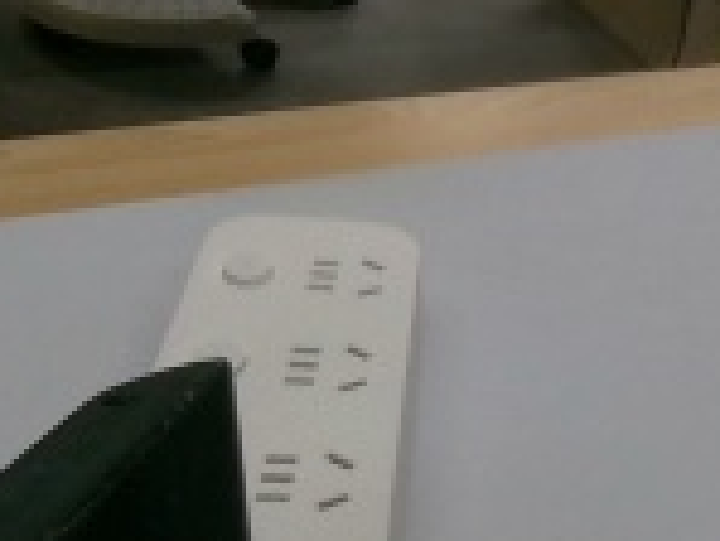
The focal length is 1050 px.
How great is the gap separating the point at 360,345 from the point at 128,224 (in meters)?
0.139

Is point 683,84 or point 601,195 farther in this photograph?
point 683,84

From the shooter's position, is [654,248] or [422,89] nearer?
[654,248]

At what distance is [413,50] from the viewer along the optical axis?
6.398ft

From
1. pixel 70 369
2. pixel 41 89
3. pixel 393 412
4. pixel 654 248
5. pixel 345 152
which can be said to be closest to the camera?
pixel 393 412

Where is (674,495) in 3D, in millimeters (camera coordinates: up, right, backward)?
(-66, 91, -293)

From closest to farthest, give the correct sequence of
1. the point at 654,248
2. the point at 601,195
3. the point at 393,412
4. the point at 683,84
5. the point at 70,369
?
1. the point at 393,412
2. the point at 70,369
3. the point at 654,248
4. the point at 601,195
5. the point at 683,84

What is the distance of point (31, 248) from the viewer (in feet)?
1.303

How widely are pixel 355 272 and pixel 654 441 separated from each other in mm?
106

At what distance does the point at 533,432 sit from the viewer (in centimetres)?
31.7

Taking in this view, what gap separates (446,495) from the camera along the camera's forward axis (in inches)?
11.70

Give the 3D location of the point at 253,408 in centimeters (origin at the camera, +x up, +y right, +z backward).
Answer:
(-3.6, -2.6, -28.4)

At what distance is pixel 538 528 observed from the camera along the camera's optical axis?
0.286 meters

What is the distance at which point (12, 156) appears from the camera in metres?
0.491

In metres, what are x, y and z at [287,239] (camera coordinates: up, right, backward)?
(0.009, -0.021, -0.347)

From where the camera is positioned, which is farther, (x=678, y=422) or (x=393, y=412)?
(x=678, y=422)

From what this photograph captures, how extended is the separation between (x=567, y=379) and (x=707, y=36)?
59.45 inches

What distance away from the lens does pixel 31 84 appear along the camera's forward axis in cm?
182.7

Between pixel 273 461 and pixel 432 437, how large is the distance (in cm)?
6.4

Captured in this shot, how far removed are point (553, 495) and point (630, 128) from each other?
0.272m

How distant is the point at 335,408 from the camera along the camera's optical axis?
28.3cm

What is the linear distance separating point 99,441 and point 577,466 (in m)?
0.238

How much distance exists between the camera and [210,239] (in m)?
0.347
